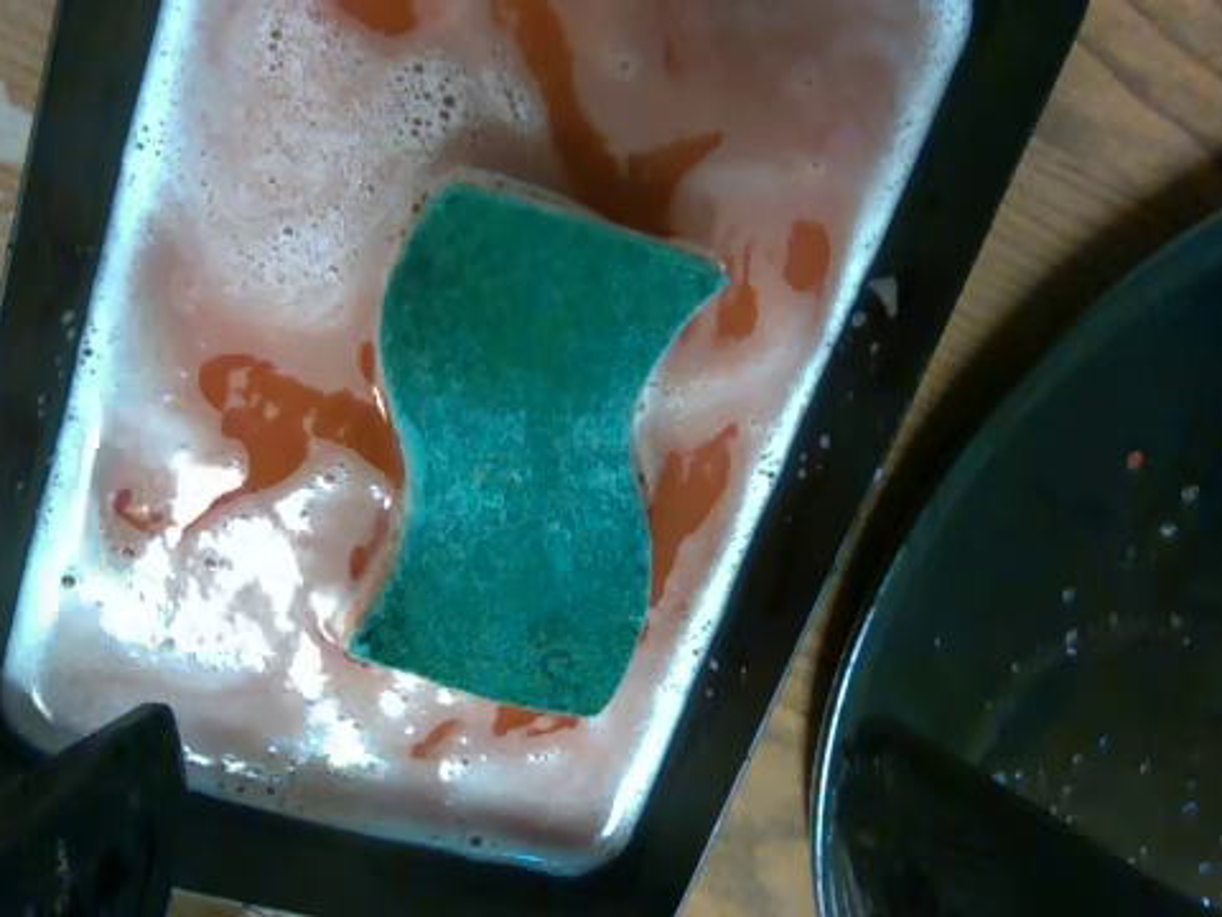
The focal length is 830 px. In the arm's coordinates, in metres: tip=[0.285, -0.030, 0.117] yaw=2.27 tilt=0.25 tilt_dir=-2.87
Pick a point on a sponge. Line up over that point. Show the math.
Sponge: at (528, 472)
Going straight down, the gripper lands at: (465, 521)
Gap right in the picture ~ 0.013 m
Gap up in the picture ~ 0.011 m
Picture right, in the arm's axes = (cos(yaw), sin(yaw)) = (cos(2.27), sin(2.27)) = (-0.644, 0.765)
Picture up, in the arm's axes = (-sin(yaw), cos(yaw)) = (-0.765, -0.644)
Move = gap right * picture right + gap up * picture up = 0.013 * (-0.644, 0.765) + 0.011 * (-0.765, -0.644) = (-0.017, 0.003) m
New position = tip + move = (0.285, -0.030) + (-0.017, 0.003) = (0.268, -0.027) m
Length of the move = sqrt((-0.017)**2 + 0.003**2) = 0.017 m
Already lined up (within 0.02 m)? 0.017 < 0.02, so yes
